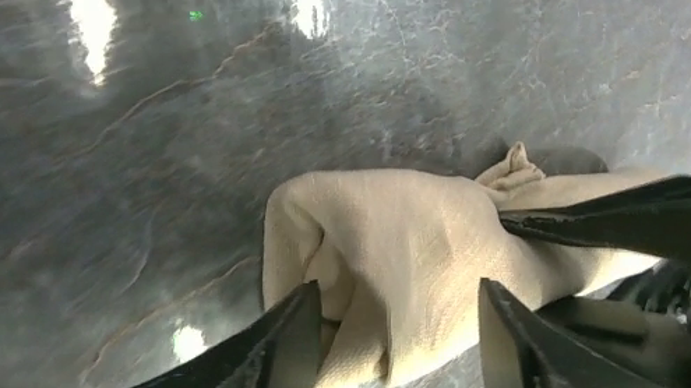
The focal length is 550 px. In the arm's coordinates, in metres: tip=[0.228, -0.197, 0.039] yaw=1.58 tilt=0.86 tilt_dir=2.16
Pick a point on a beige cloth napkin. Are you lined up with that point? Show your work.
Beige cloth napkin: at (398, 244)
Going straight down, the gripper lands at: (395, 292)
Offset right in the picture ~ 0.006 m
Offset up in the picture ~ 0.011 m
Picture right, in the arm's axes = (cos(yaw), sin(yaw)) = (cos(1.58), sin(1.58)) = (-0.009, 1.000)
Picture up, in the arm's axes = (-sin(yaw), cos(yaw)) = (-1.000, -0.009)
Move = offset right * picture right + offset up * picture up = 0.006 * (-0.009, 1.000) + 0.011 * (-1.000, -0.009) = (-0.011, 0.006) m
New position = tip + move = (0.228, -0.197) + (-0.011, 0.006) = (0.217, -0.191) m
Distance to move = sqrt((-0.011)**2 + 0.006**2) = 0.013 m
Lined up (within 0.02 m)? 0.013 < 0.02, so yes
